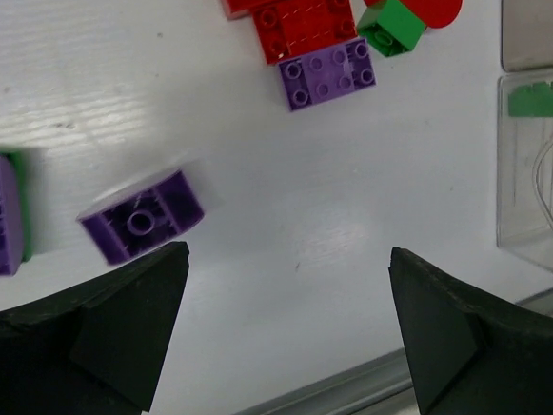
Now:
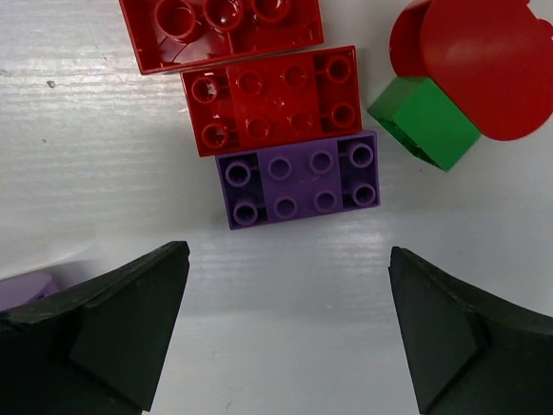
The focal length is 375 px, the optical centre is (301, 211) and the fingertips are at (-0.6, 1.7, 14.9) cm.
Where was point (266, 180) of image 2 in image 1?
[309, 73]
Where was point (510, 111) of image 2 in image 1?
[439, 9]
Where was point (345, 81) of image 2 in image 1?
[345, 4]
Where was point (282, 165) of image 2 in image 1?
[317, 61]
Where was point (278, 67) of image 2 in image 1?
[307, 0]
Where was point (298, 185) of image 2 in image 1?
[328, 73]
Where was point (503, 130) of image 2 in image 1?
[438, 21]
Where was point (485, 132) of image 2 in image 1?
[428, 24]
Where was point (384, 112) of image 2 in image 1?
[367, 25]
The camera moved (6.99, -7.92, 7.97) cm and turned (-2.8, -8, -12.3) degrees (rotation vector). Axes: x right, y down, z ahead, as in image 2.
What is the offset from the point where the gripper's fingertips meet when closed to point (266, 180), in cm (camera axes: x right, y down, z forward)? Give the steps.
Match in image 1: (309, 73)
Lens distortion: small
With the camera's turn undone = (309, 73) rotated by (2.8, 8, 12.3) degrees = (395, 60)
Disparity in x = 395 − 266 = 129 px
Pixels from centre = 395 − 301 = 94 px
Depth = (focal length × move right − pixels from centre × move ahead) / disparity = (375 × 6.99 − 94 × 7.97) / 129 = (2621.25 − 749.18) / 129 = 1872.07 / 129 = 14.5 cm
Right of the camera = (x − centre x) × depth / focal length = (266 − 301) × 14.5 / 375 = -1.4 cm
Down from the camera = (y − centre y) × depth / focal length = (180 − 211) × 14.5 / 375 = -1.2 cm
From the fingertips = (right, down, depth) − fingertips = (-1.4, -1.2, 14.5) − (-0.6, 1.7, 14.9) = (-0.8, -2.9, -0.4) cm
Would the fingertips close on that exact spot? no
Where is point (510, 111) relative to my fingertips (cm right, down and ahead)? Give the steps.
Match in image 1: (439, 9)
Lens distortion: small
With the camera's turn undone = (439, 9) rotated by (2.8, 8, 12.3) degrees = (554, 12)
Disparity in y = 12 − 111 = -99 px
Pixels from centre = 12 − 211 = -199 px
Depth = (focal length × move down − pixels from centre × move ahead) / disparity = (375 × (-7.92) − (-199) × 7.97) / (-99) = (-2970 − (-1586.03)) / (-99) = -1383.97 / (-99) = 14.0 cm
Right of the camera = (x − centre x) × depth / focal length = (510 − 301) × 14.0 / 375 = 7.8 cm
Down from the camera = (y − centre y) × depth / focal length = (111 − 211) × 14.0 / 375 = -3.7 cm
From the fingertips = (right, down, depth) − fingertips = (7.8, -3.7, 14.0) − (-0.6, 1.7, 14.9) = (8.4, -5.4, -0.9) cm
Would the fingertips close on that exact spot? no
